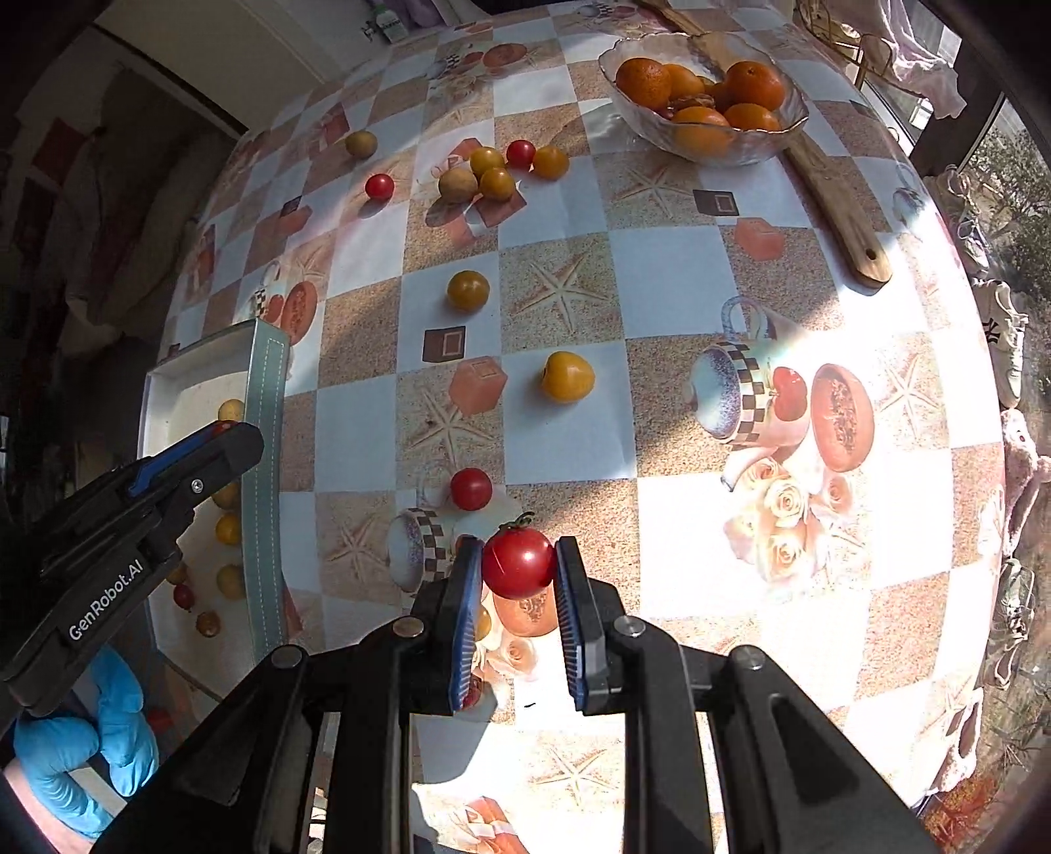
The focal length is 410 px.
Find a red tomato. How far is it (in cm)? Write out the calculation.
Location: (472, 487)
Edge pixels: (450, 489), (492, 489)
Apparent size = 492 - 450 = 42 px
True size ~ 2.0 cm
Depth = focal length * true size / apparent size = 410 * 2.0 / 42 = 19.5 cm
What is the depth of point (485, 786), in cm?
18.0
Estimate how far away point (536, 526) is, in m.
0.191
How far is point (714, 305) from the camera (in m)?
0.175
